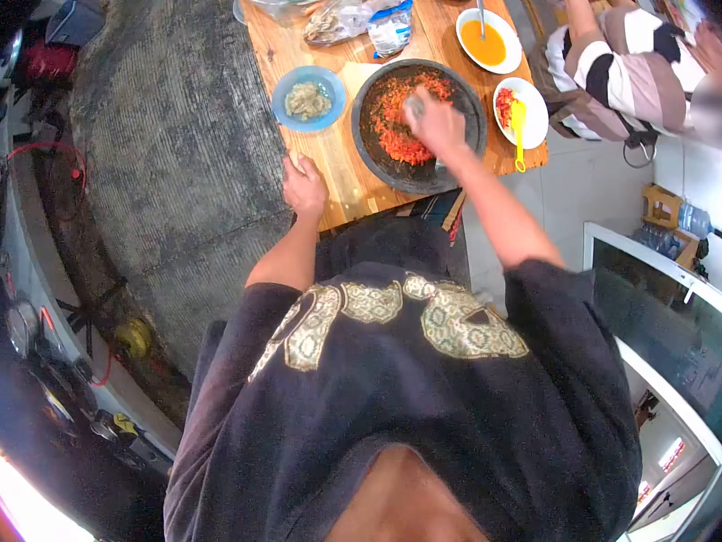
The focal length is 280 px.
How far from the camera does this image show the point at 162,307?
1.30 metres

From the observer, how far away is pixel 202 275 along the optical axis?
128.6cm

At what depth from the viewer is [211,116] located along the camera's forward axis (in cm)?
97.5

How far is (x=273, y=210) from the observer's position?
122.9cm

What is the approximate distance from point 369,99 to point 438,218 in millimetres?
295

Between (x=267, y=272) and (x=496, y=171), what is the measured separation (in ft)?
1.71

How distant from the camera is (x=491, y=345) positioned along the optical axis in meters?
0.17

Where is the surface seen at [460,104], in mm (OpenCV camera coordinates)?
(193, -324, 445)

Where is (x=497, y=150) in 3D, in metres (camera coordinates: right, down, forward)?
(0.304, -0.271, 0.524)

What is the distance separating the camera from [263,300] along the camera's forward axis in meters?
0.26

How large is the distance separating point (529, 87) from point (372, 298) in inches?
23.02

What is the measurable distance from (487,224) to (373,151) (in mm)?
244

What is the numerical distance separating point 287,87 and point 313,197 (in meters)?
0.22

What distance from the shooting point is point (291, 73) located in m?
0.40

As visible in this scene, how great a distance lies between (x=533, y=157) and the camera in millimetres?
532

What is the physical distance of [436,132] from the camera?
38.1 centimetres

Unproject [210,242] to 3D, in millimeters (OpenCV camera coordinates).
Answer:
(-750, -142, 1237)
